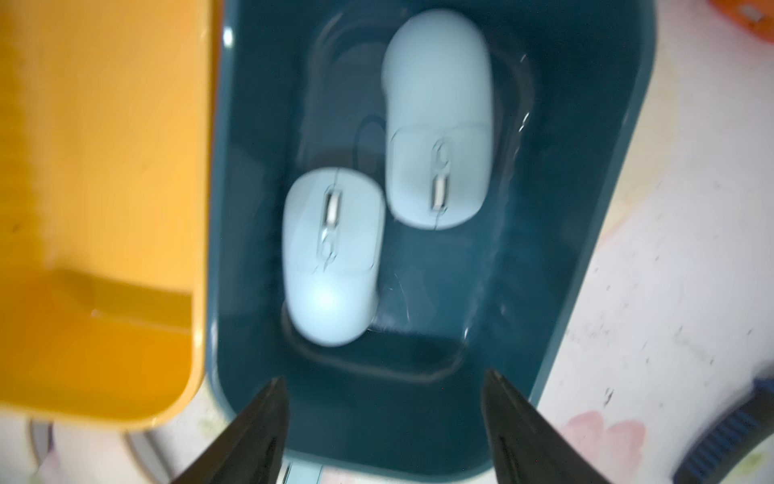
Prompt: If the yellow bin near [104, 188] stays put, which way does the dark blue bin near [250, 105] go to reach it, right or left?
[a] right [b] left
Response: [b]

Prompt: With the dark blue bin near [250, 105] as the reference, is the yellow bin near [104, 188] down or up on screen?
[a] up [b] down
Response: [b]

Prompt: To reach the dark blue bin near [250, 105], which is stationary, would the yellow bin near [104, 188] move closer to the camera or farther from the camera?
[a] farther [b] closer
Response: [b]

